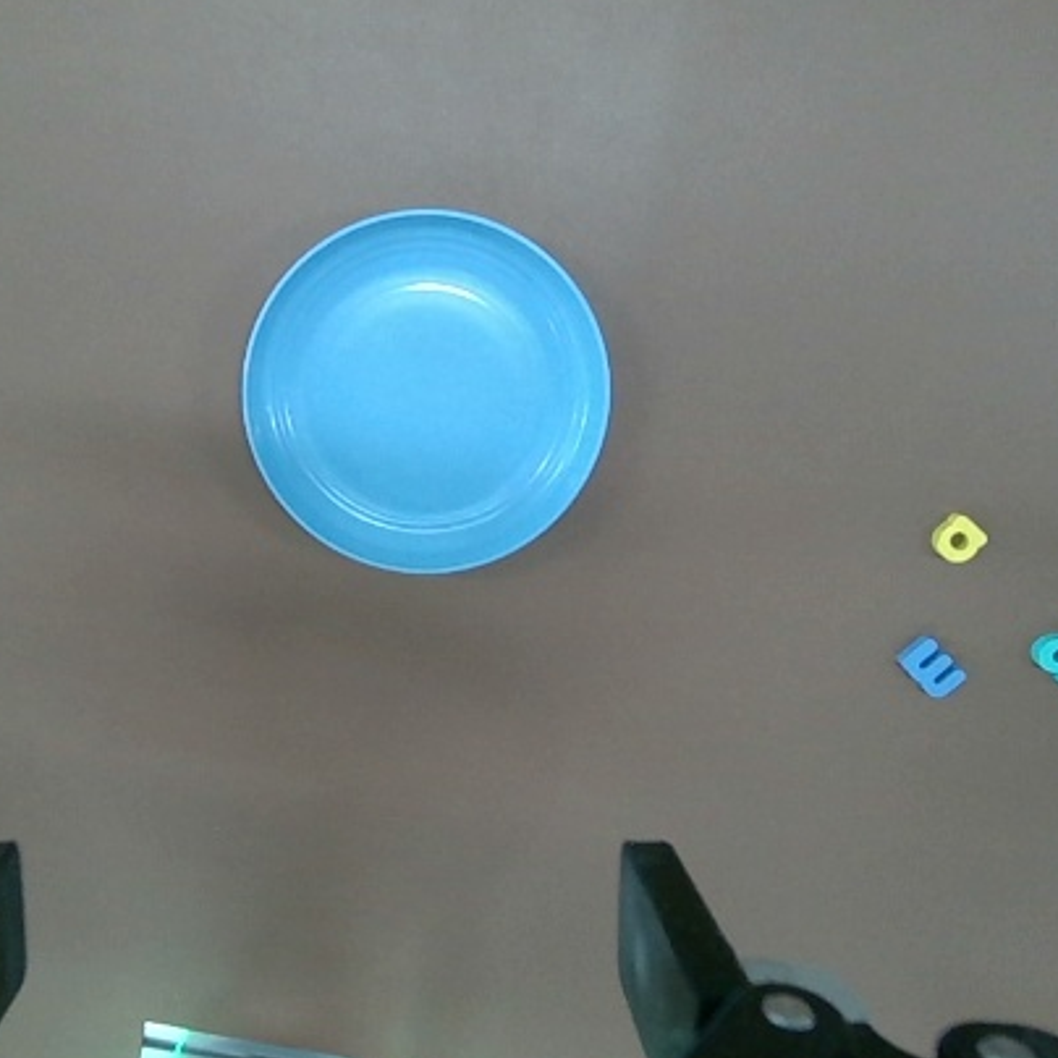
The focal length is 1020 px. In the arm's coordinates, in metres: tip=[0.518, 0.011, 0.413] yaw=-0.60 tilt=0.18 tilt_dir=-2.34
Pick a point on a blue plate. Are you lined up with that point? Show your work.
Blue plate: at (430, 391)
Going straight down, the gripper lands at: (390, 394)
Error right in the image ≈ 0.022 m
Error up in the image ≈ 0.002 m
Image right, in the arm's axes = (cos(yaw), sin(yaw)) = (cos(-0.60), sin(-0.60)) = (0.825, -0.565)
Image up, in the arm's axes = (-sin(yaw), cos(yaw)) = (0.565, 0.825)
Move = error right × image right + error up × image up = 0.022 × (0.825, -0.565) + 0.002 × (0.565, 0.825) = (0.019, -0.011) m
Target = tip + move = (0.518, 0.011) + (0.019, -0.011) = (0.537, 0.000) m
Distance to move = √(0.019² + (-0.011)²) = 0.022 m
Lined up (within 0.02 m)? 0.022 ≥ 0.02, so no
